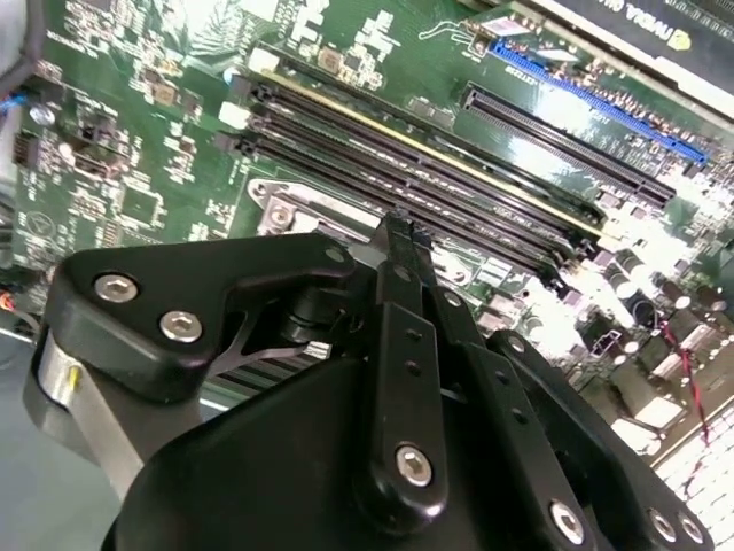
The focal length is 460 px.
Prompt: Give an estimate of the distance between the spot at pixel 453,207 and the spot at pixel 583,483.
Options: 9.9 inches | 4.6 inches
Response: 4.6 inches

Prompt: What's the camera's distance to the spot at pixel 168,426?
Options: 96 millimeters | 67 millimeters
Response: 67 millimeters

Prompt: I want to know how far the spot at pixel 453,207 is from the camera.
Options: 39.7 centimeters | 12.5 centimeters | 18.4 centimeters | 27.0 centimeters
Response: 18.4 centimeters

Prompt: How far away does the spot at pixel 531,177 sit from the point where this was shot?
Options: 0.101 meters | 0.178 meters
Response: 0.178 meters

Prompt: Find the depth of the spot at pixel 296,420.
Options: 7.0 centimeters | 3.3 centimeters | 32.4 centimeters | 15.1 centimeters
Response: 7.0 centimeters

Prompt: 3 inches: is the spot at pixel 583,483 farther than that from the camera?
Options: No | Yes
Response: Yes

